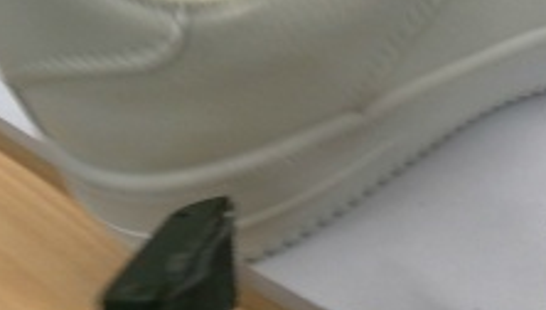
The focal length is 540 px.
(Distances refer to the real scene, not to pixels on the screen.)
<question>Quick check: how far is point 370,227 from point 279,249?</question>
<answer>roughly 2.6 centimetres</answer>
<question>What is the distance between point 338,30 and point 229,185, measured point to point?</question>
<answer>roughly 4.3 centimetres</answer>
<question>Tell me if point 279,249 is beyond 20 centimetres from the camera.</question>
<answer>no</answer>
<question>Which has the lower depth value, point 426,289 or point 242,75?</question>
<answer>point 242,75</answer>
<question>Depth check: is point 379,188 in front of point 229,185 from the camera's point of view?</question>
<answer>no</answer>
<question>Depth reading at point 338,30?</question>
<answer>roughly 10.7 centimetres</answer>
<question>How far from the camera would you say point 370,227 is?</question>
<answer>roughly 14.7 centimetres</answer>
